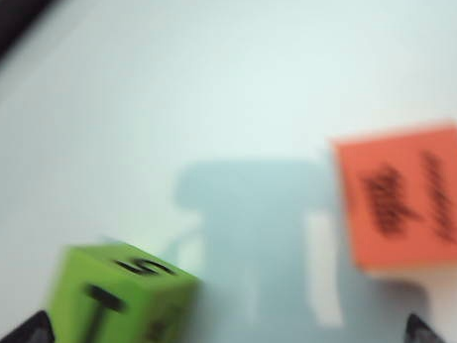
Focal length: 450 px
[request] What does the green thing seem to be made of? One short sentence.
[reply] It's hard to be sure from this blurry view, but it could be painted wood, foam or card.
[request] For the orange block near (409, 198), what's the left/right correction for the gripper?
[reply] 6.3 centimeters right.
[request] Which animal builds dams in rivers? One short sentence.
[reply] Beavers build dams in rivers and streams.
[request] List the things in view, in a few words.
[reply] green block, orange block, dark gripper tips
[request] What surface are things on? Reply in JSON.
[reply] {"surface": "smooth, pale surface with a blue-grey printed shape"}
